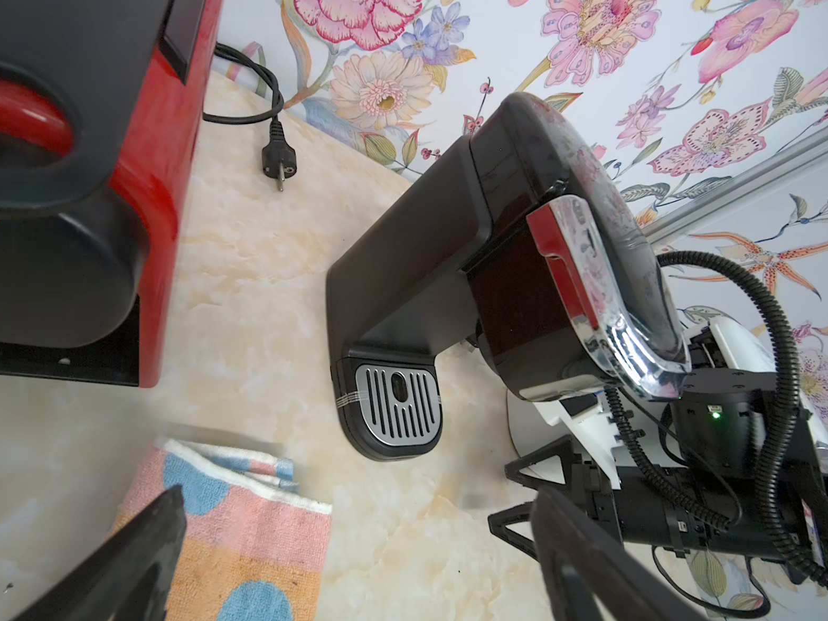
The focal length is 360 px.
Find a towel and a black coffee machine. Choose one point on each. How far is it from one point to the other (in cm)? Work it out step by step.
Towel: at (258, 531), depth ≈ 21.5 cm
Black coffee machine: at (508, 256), depth ≈ 21.6 cm
Gap across the image ≈ 21.8 cm
Depth gap = 21.6 - 21.5 = 0.1 cm
Distance = √(gap across the image² + depth gap²) = √(21.8² + 0.1²) = 21.8 cm
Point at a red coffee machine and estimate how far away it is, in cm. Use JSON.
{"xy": [29, 109], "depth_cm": 8.4}
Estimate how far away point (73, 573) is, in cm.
6.5
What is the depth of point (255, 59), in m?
0.441
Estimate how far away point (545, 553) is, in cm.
9.2
